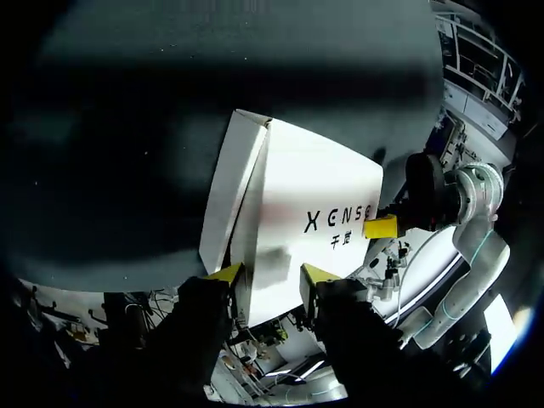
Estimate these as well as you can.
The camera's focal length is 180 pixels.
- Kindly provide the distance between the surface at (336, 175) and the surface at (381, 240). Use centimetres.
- 146.0 centimetres
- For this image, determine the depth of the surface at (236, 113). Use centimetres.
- 10.2 centimetres
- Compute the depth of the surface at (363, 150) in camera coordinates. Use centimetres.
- 22.8 centimetres
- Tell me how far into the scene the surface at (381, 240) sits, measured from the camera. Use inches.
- 49.9 inches
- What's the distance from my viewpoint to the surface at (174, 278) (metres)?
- 0.178 metres
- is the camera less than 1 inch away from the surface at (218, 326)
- No
